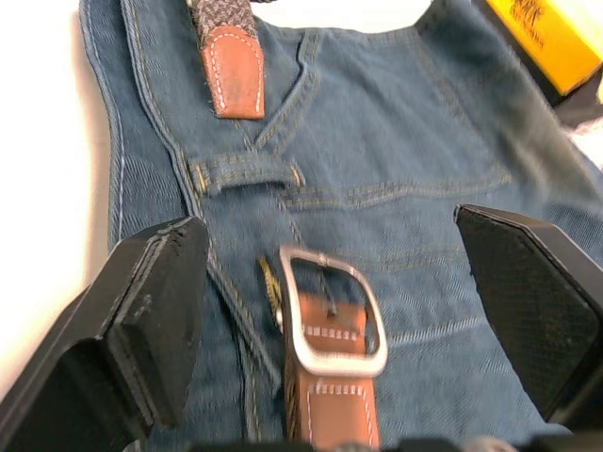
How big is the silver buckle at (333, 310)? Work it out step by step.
Actual size ≈ 4.4 cm
Endpoints: (328, 256), (340, 374)
Apparent size = sqrt((340 - 328)^2 + (374 - 256)^2) = 119 px
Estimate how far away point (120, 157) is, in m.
0.136
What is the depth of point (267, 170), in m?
0.165
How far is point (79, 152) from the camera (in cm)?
13.9
